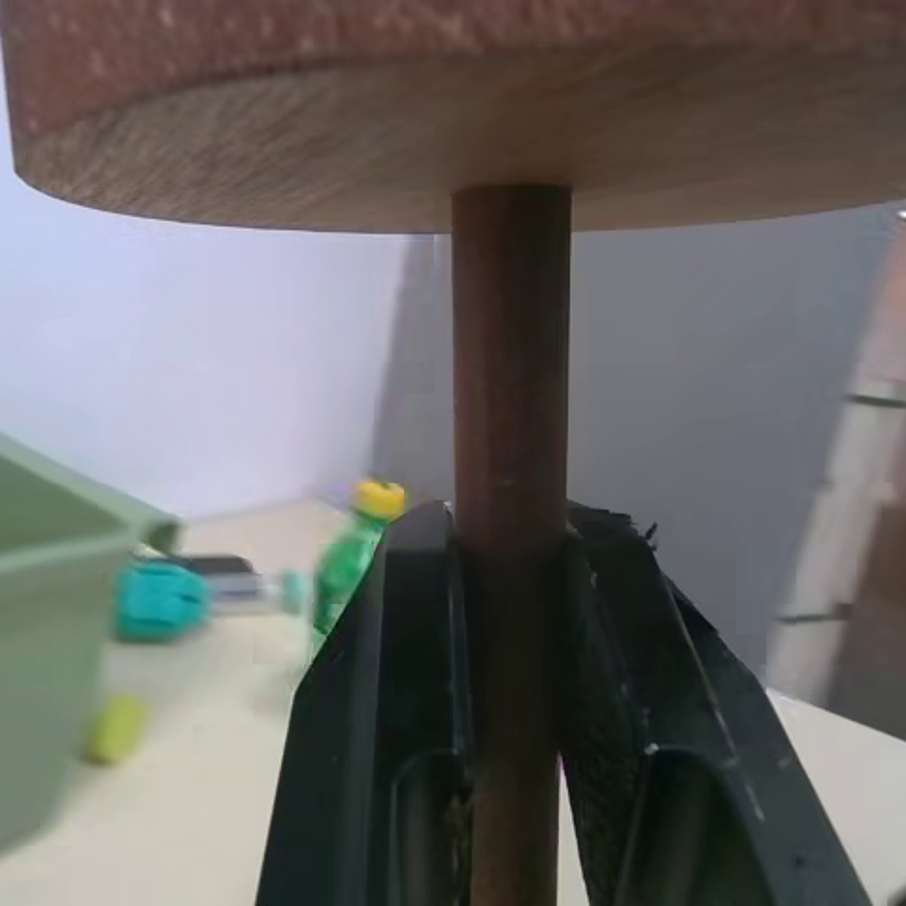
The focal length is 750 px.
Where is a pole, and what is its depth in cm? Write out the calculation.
Position in the image: (510, 474)
Edge pixels: (459, 544), (559, 544)
Size in pixels = 559 - 459 = 100 px
Actual size: about 1.1 cm
Depth = focal length * actual size / size in pixels = 750 * 1.1 / 100 = 8.3 cm
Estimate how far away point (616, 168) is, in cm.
6.9
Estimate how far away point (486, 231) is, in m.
0.077
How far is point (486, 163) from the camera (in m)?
0.066
